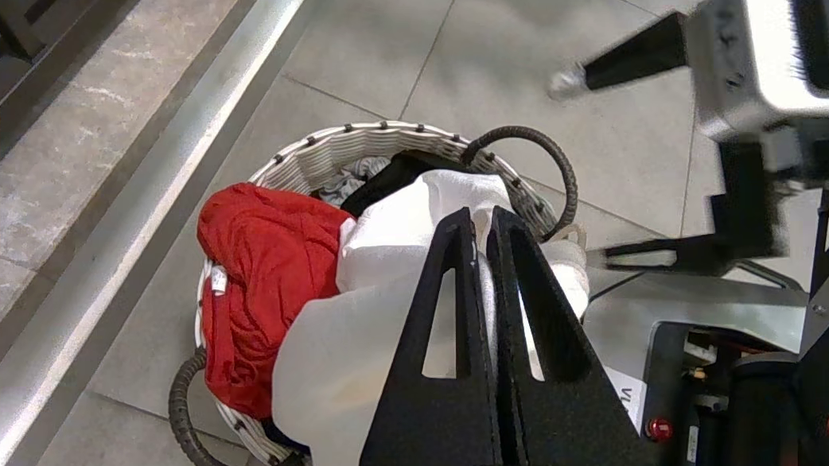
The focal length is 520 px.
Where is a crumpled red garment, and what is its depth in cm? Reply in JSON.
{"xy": [262, 289], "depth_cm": 43.7}
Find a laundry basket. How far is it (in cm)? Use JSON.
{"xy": [339, 149], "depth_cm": 56.8}
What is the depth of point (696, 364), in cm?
76.0
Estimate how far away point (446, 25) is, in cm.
108.9
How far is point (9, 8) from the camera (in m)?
0.45
